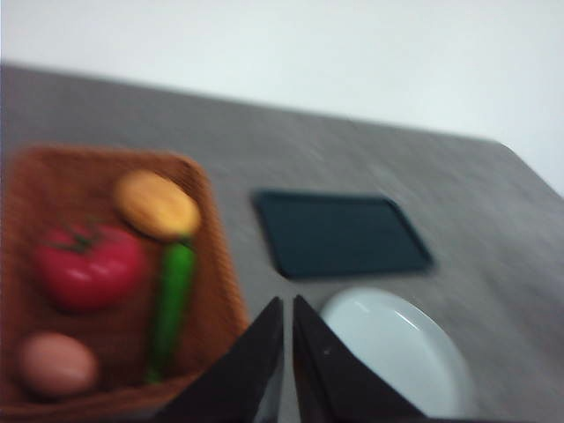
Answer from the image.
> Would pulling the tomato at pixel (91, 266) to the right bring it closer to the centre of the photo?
Yes.
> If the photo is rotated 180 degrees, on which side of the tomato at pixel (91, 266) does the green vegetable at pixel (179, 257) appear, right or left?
Left.
